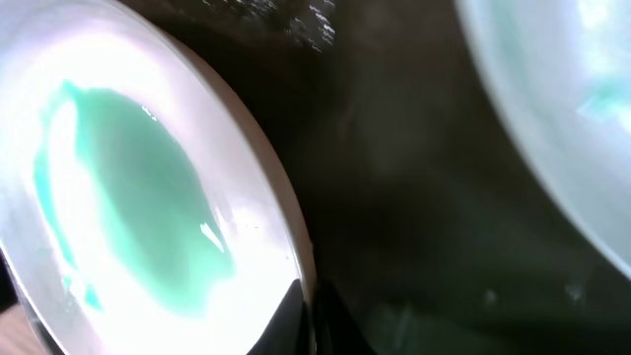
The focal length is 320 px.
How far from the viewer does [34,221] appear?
0.543 ft

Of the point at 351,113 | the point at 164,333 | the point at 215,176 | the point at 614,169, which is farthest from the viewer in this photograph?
the point at 164,333

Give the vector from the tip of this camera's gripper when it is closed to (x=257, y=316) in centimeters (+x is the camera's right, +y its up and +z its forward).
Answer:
(-2.0, -1.7, 2.4)

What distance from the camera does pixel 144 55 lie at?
110mm

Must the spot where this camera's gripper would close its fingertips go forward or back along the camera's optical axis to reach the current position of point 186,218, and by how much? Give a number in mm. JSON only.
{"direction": "forward", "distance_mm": 30}

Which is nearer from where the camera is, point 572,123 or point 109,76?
point 572,123

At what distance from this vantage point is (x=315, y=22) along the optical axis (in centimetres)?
8.1

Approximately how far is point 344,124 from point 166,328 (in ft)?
0.422

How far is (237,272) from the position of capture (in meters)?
0.120

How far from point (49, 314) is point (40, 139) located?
90mm

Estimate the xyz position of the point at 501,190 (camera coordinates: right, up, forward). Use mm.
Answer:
(43, -3, 73)

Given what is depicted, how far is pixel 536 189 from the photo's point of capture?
7.0 centimetres

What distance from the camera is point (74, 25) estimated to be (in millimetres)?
121

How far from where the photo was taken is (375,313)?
0.322ft

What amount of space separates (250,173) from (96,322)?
5.30 inches

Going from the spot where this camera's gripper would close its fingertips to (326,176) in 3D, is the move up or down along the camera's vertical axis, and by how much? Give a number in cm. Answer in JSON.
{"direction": "up", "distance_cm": 3.5}

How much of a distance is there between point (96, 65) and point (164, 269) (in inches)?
3.46

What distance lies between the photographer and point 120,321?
0.158 meters

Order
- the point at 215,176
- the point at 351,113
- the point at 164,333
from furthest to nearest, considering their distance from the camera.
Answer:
the point at 164,333, the point at 215,176, the point at 351,113

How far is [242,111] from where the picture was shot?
0.323 ft

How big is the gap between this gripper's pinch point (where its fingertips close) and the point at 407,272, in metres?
0.028

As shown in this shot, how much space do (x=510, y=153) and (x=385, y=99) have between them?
0.100ft

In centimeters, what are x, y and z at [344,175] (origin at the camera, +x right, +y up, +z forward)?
(0.9, 0.0, 9.0)

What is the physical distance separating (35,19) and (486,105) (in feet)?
0.543

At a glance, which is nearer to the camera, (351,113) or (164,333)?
(351,113)

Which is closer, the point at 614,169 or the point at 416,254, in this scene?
the point at 614,169

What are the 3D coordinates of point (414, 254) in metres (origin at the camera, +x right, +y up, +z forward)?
(0.028, -0.021, 0.087)
